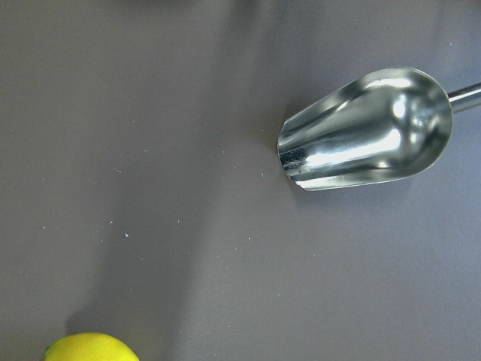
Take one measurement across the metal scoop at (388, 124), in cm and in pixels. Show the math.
Actual span ≈ 15.1 cm
Edges: (278, 143), (452, 114)
Span in pixels = √((452 − 278)² + (143 − 114)²) = 176 px
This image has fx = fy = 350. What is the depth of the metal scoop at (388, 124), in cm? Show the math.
Distance from the camera = focal length × actual span / span in pixels = 350 × 15.1 / 176 = 30.0 cm
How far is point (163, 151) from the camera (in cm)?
33.3
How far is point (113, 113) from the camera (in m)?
0.33
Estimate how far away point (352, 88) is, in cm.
30.6
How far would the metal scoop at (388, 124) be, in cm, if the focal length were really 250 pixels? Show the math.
Distance from the camera = focal length × actual span / span in pixels = 250 × 15.1 / 176 = 21.4 cm
